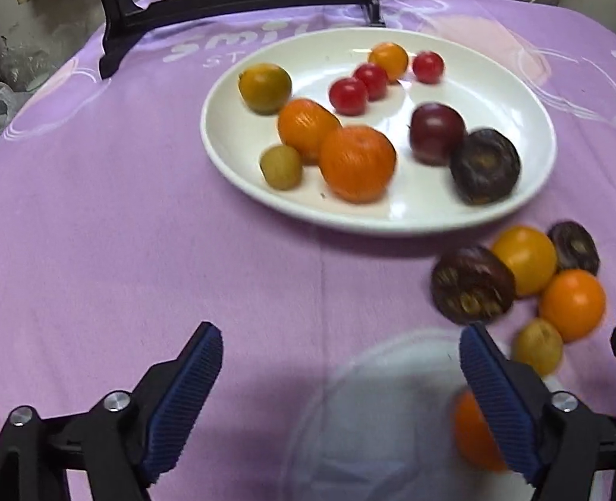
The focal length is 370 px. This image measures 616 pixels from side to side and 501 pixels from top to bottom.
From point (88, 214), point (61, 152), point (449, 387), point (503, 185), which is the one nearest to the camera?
point (449, 387)

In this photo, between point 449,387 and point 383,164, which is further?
point 383,164

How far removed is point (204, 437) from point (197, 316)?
0.065 meters

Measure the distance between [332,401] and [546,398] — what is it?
105 millimetres

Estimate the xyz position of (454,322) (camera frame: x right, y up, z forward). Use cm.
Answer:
(7.4, -3.7, 17.3)

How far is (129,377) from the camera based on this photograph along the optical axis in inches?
6.71

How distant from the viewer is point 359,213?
0.209 m

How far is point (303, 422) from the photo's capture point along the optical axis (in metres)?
0.155

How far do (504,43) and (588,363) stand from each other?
35.8cm

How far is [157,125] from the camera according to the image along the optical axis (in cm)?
28.8

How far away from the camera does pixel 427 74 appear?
276 mm

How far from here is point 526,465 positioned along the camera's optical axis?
6.1 centimetres

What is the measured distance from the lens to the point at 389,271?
19.4 centimetres

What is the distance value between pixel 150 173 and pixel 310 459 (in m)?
0.222

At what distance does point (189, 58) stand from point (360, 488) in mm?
414

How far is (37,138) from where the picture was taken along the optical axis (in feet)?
0.986

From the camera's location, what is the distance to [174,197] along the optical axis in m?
0.239

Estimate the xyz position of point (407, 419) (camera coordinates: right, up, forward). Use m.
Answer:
(0.044, -0.078, 0.150)

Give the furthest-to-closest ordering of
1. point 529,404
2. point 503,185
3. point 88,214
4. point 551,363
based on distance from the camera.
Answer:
point 88,214 > point 503,185 > point 551,363 > point 529,404

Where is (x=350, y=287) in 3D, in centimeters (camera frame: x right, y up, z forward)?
(2.2, -1.9, 19.1)

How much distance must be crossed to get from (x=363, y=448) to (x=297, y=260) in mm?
105

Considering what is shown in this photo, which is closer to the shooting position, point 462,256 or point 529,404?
point 529,404

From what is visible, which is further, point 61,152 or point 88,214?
point 61,152
